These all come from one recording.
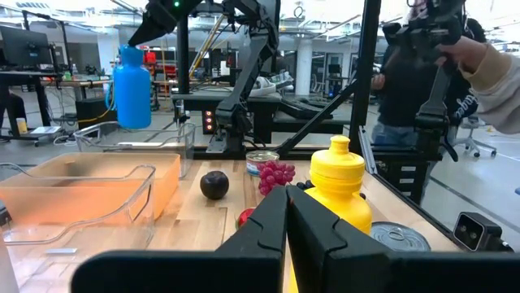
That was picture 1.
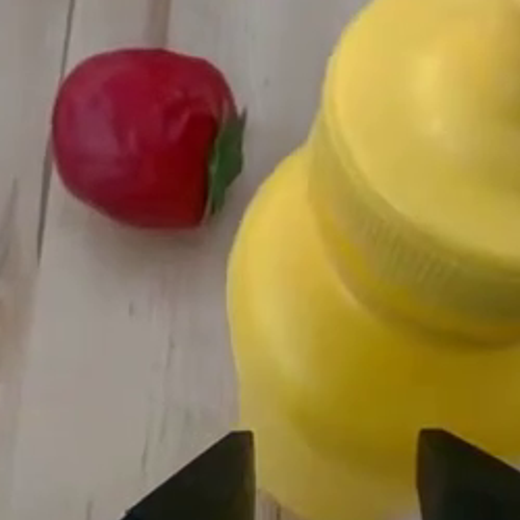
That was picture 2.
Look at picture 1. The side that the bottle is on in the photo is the left.
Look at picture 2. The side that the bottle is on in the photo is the right.
